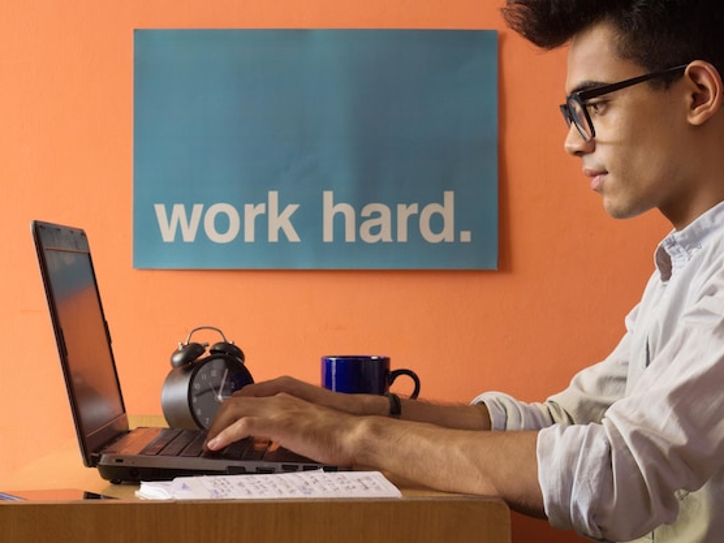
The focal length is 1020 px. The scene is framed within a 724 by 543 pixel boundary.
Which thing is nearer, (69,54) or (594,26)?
(594,26)

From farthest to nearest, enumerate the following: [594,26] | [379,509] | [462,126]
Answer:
1. [462,126]
2. [594,26]
3. [379,509]

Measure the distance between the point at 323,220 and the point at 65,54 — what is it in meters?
0.64

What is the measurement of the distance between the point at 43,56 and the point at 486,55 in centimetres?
92

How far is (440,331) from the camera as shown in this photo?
82.8 inches

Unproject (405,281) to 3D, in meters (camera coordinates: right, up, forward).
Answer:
(0.09, -0.02, 2.10)

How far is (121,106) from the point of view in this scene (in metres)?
2.13

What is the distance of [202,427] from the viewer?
4.96 feet

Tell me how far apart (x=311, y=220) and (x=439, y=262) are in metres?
0.27

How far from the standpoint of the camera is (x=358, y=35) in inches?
82.6

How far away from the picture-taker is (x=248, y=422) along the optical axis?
46.1 inches

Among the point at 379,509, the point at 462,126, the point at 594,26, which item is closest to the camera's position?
the point at 379,509

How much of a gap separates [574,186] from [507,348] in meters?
0.36

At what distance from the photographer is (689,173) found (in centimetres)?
122

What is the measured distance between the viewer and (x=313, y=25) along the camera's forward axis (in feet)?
6.94

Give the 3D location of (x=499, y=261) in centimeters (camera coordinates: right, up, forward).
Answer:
(28, 2, 210)

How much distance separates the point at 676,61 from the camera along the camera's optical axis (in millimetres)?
1229

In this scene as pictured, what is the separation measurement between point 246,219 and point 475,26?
0.62 meters

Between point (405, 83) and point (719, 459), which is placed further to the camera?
point (405, 83)

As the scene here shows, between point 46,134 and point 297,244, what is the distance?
1.89ft

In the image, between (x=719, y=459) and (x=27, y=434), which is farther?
(x=27, y=434)

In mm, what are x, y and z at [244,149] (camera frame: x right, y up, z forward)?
(-242, 252, 2099)

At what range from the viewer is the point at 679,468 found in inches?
38.0
